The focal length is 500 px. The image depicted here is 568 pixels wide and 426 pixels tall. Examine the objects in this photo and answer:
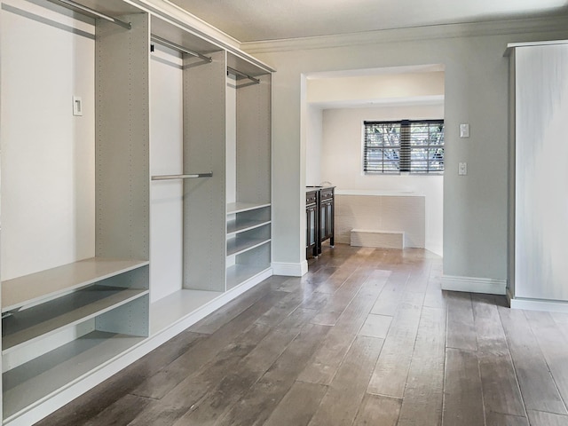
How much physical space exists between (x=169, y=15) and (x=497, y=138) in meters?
2.94

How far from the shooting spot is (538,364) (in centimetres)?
284

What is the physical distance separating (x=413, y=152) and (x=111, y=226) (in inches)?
231

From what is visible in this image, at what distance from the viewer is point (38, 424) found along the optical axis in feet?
6.97

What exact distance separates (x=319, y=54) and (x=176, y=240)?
92.4 inches

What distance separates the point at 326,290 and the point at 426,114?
430 centimetres

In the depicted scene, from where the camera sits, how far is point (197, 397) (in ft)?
7.95

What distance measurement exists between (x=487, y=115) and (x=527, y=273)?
1.42 meters

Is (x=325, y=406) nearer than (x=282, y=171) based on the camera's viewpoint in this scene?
Yes

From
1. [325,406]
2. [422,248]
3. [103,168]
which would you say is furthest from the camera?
[422,248]

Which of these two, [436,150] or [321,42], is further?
[436,150]

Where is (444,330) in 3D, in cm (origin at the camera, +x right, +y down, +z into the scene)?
(111, 82, 346)

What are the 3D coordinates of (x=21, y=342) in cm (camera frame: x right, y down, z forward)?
(-111, 55, 210)

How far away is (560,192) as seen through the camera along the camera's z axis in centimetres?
381

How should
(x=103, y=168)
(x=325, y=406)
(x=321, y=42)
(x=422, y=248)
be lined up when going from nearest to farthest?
(x=325, y=406), (x=103, y=168), (x=321, y=42), (x=422, y=248)

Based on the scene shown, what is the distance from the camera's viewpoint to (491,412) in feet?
7.47

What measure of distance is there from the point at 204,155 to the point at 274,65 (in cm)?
157

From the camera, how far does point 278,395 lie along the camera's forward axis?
2.45 meters

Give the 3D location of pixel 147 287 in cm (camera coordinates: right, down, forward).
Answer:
(-80, 44, 294)

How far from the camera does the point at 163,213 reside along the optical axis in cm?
390

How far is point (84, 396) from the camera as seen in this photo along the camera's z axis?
2.40 metres

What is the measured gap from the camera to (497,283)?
4.45 meters

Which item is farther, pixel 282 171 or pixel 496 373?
pixel 282 171
